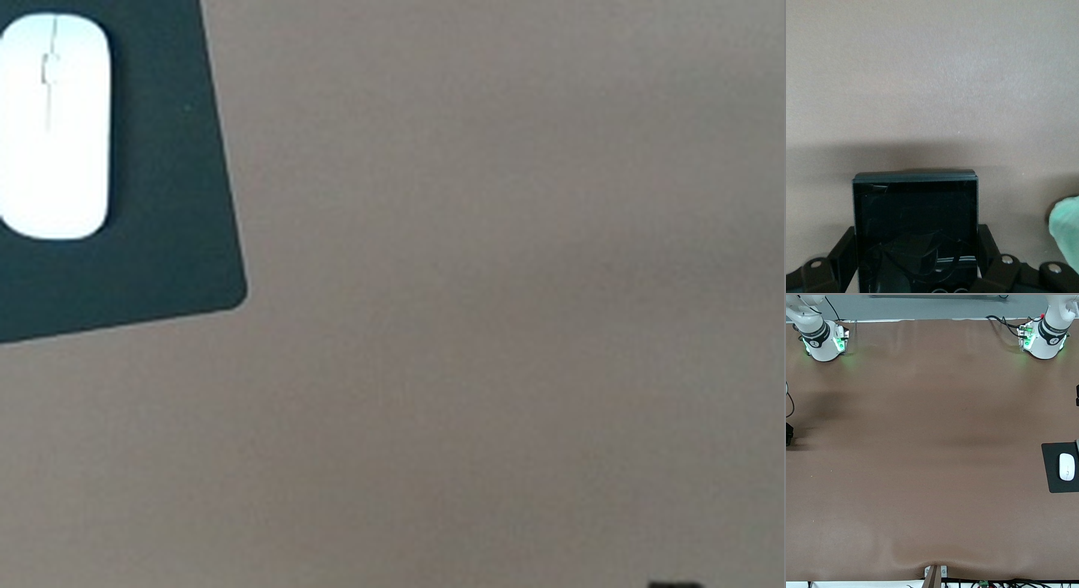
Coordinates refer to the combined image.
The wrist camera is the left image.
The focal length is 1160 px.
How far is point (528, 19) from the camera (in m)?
0.59
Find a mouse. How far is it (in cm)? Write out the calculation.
Position in the image: (54, 120)
Endpoints: (50, 13), (50, 239)
Size in pixels = 239 - 13 = 226 px
Real size ≈ 11.3 cm
Depth = focal length × real size / size in pixels = 1160 × 11.3 / 226 = 58.0 cm
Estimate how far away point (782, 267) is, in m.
0.62
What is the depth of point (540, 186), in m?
0.61
